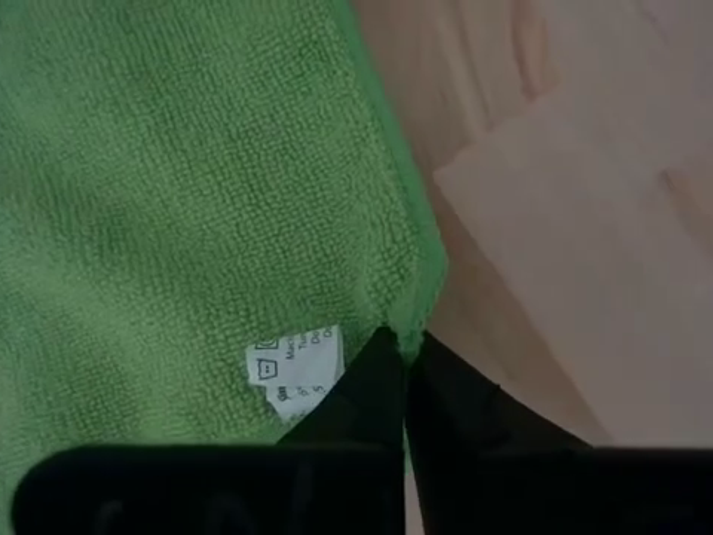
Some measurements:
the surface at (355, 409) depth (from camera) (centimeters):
6.7
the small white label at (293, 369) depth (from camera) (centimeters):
11.8
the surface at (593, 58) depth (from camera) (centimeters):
12.2
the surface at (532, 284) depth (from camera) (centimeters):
12.5
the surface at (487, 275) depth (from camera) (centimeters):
12.6
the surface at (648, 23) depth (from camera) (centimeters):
12.1
